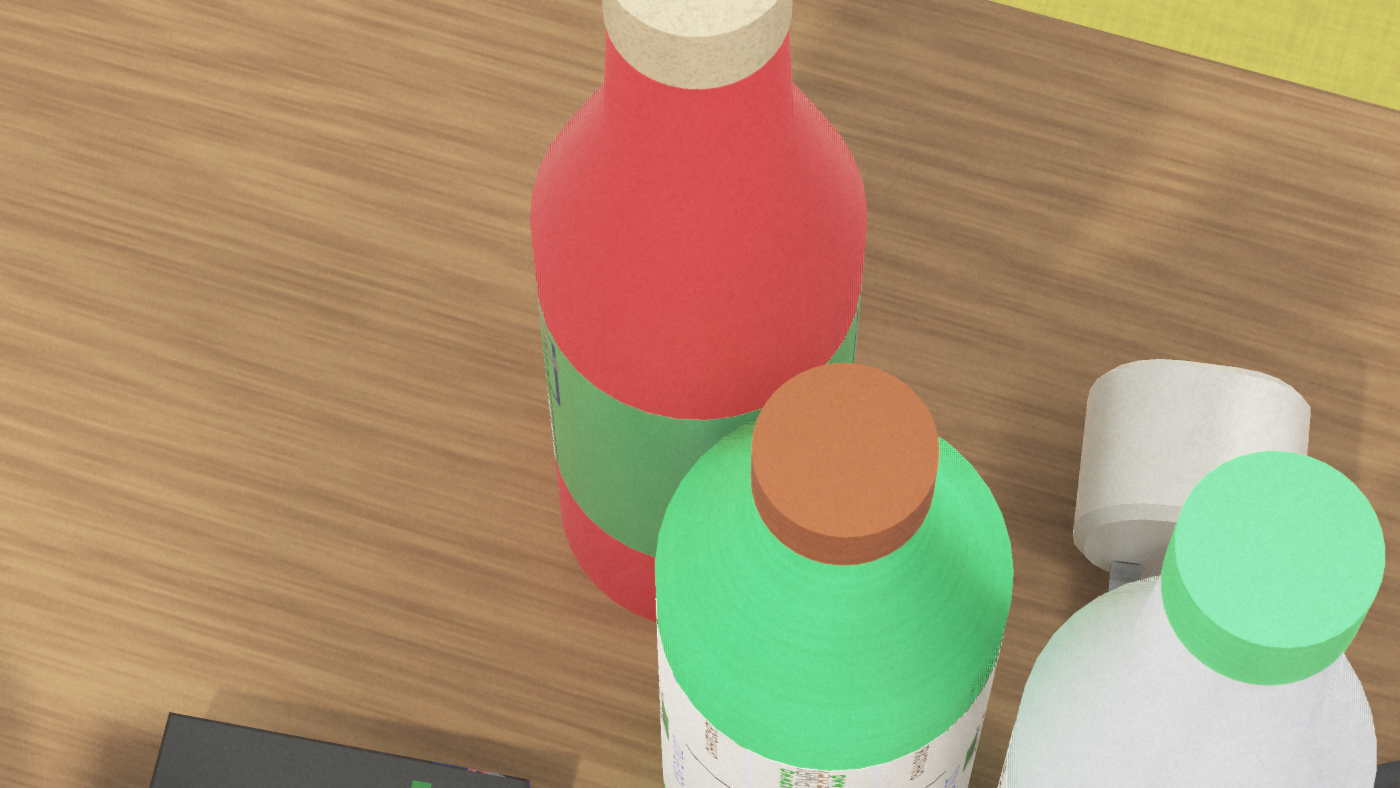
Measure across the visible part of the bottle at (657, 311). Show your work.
True span ~ 5.8 cm
Edge pixels: (539, 311), (859, 311)
Apparent span = 859 - 539 = 320 px
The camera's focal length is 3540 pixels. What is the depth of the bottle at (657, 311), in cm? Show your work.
Distance from the camera = focal length * true span / apparent span = 3540 * 5.8 / 320 = 64.2 cm
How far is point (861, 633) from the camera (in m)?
0.587
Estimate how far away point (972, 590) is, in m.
0.600
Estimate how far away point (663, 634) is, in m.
0.620
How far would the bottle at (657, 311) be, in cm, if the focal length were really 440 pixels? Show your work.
Distance from the camera = focal length * true span / apparent span = 440 * 5.8 / 320 = 8.0 cm
